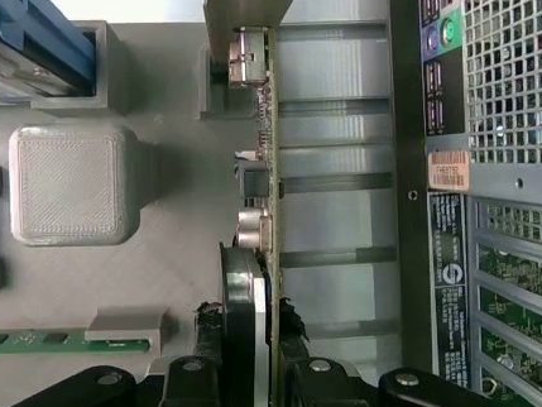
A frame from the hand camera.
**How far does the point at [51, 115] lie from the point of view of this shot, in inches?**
9

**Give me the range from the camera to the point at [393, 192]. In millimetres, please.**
262

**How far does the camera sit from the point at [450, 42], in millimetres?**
225

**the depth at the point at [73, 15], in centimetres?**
24

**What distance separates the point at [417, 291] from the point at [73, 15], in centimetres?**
23

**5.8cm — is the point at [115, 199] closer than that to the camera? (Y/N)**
N

